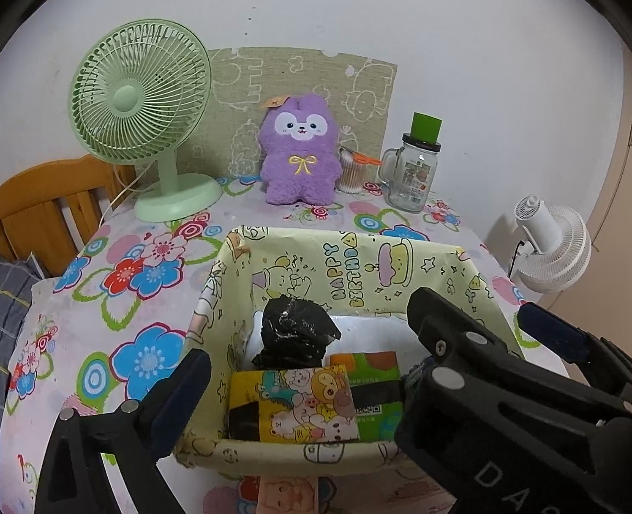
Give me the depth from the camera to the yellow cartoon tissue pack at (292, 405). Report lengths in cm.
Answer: approx. 12.9 cm
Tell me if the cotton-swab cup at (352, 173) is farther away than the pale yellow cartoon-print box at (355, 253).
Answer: yes
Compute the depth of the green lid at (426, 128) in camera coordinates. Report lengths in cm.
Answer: approx. 37.6 cm
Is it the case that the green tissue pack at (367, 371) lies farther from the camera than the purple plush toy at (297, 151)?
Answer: no
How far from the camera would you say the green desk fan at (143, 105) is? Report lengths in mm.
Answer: approx. 226 mm
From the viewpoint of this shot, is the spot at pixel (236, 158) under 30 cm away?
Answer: no
